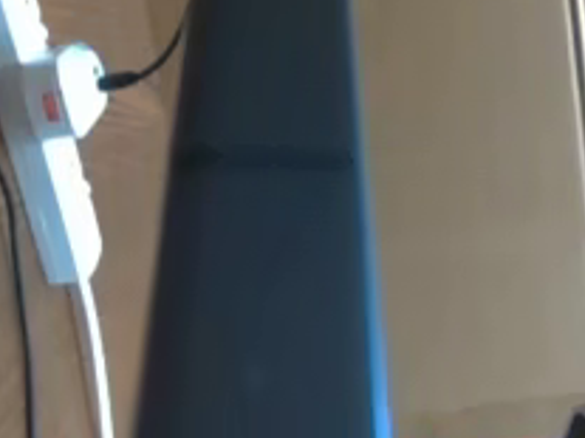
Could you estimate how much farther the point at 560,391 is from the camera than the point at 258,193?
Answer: 37.0 inches
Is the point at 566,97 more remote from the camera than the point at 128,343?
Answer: yes
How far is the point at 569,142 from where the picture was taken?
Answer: 38.3 inches
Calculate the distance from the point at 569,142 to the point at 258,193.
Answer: 37.3 inches
